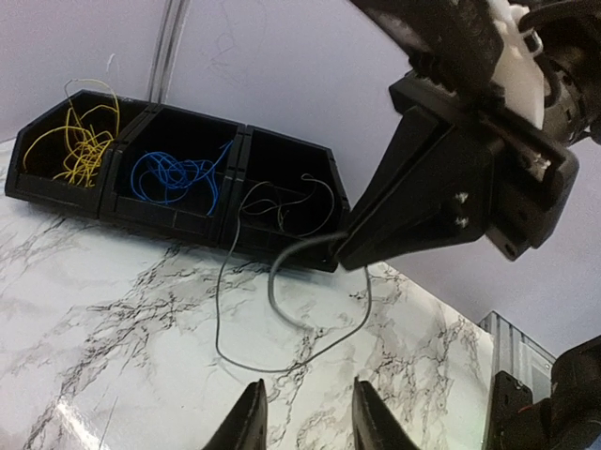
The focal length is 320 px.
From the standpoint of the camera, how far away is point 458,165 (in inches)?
4.31

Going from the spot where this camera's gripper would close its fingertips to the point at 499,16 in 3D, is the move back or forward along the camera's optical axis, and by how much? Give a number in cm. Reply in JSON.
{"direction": "back", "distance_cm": 2.8}

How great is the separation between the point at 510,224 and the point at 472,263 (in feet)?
1.064

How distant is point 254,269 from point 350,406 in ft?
0.535

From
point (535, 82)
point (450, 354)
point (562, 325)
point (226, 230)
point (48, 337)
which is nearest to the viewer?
point (535, 82)

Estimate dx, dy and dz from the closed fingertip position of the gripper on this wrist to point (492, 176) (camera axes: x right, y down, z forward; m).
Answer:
(0.073, -0.075, 0.017)

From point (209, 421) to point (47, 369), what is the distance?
12.8cm

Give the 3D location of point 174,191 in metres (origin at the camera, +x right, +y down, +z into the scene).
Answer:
(-0.159, -0.048, 0.357)

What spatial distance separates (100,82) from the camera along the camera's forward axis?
43.1 centimetres

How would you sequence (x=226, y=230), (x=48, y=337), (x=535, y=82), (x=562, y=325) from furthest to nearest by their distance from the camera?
1. (x=562, y=325)
2. (x=226, y=230)
3. (x=48, y=337)
4. (x=535, y=82)

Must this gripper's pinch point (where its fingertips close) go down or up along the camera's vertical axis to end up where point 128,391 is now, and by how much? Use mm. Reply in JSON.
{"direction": "down", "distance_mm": 61}

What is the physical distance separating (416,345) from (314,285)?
13.1cm

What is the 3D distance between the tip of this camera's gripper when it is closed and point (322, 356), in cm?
18.6

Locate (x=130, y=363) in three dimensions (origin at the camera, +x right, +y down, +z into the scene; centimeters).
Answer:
(-13.2, 9.9, 19.9)

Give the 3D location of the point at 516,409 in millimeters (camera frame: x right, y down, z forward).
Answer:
(247, 209, 275)

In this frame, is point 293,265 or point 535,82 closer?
point 535,82

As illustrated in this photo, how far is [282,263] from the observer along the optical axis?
1.116ft

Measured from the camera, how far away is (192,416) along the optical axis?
0.189m

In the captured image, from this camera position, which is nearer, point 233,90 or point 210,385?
point 210,385

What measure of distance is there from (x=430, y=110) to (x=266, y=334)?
0.220 meters

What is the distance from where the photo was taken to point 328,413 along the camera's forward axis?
227 millimetres

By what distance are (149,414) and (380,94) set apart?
42.4 cm

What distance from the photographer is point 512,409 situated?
0.275 m

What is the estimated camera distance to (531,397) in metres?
0.300

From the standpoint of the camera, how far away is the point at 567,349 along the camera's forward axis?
1.238 feet

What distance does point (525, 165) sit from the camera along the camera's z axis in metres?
0.104
